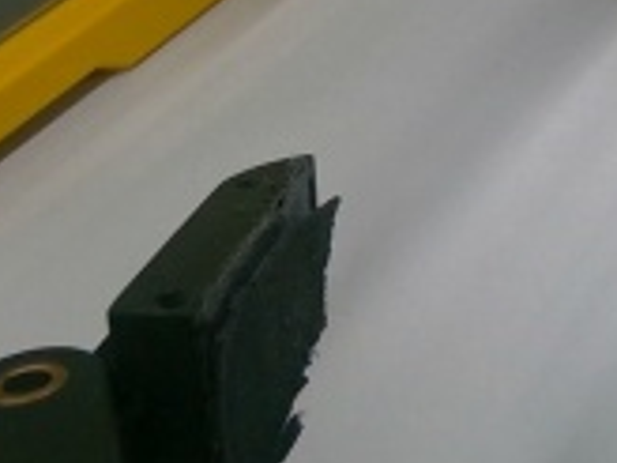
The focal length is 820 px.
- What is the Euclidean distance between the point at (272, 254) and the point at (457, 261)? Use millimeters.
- 138 mm
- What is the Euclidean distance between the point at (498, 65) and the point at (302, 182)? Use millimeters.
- 173 mm
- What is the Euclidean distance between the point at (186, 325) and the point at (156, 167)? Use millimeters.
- 189 mm
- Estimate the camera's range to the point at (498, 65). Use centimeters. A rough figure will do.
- 25 cm
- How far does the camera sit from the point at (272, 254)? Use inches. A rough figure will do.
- 3 in
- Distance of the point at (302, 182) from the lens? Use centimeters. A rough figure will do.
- 10 cm
